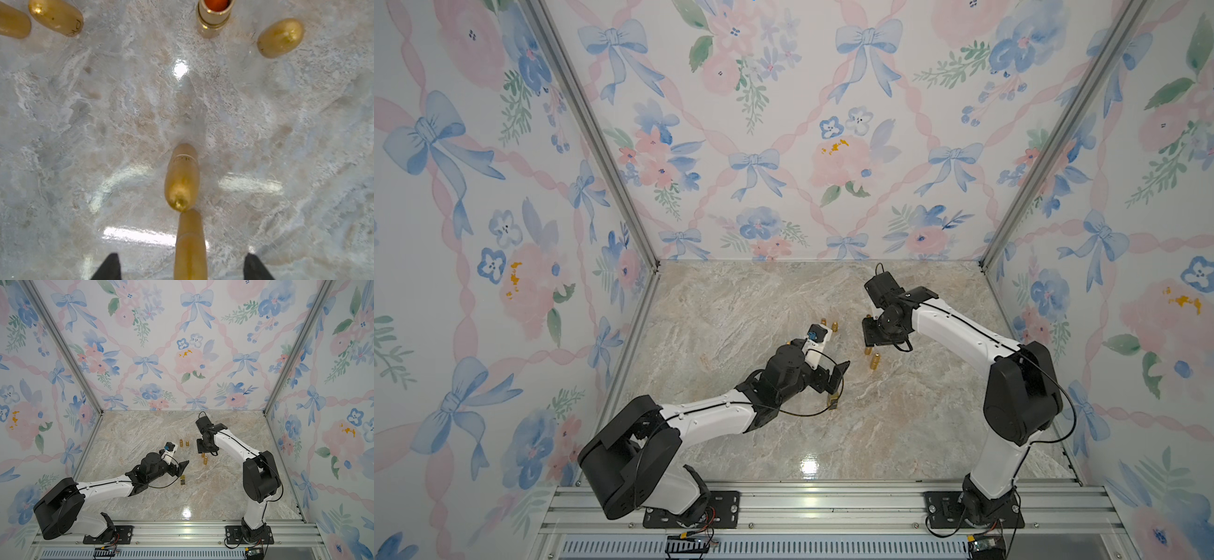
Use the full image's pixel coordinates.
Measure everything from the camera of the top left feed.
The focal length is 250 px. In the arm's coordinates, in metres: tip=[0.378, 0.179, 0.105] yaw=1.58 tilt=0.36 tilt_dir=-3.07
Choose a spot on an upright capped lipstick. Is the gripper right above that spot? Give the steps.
Upright capped lipstick: pixel (190, 260)
Going straight down, the gripper lands at: (190, 181)
Offset right in the image ≈ 0.001 m
Offset up in the image ≈ -0.023 m
Image right, in the arm's axes = (cos(yaw), sin(yaw)) = (cos(1.58), sin(1.58)) = (-0.009, 1.000)
Image up, in the arm's axes = (-sin(yaw), cos(yaw)) = (-1.000, -0.009)
Move = offset right * image right + offset up * image up = 0.001 * (-0.009, 1.000) + (-0.023) * (-1.000, -0.009) = (0.023, 0.001) m
Goal = tip + move = (0.378, 0.179) + (0.023, 0.001) = (0.401, 0.180) m
Distance to move = sqrt(0.023^2 + 0.001^2) = 0.023 m
Lined up (within 0.02 m)? 0.023 >= 0.02, so no
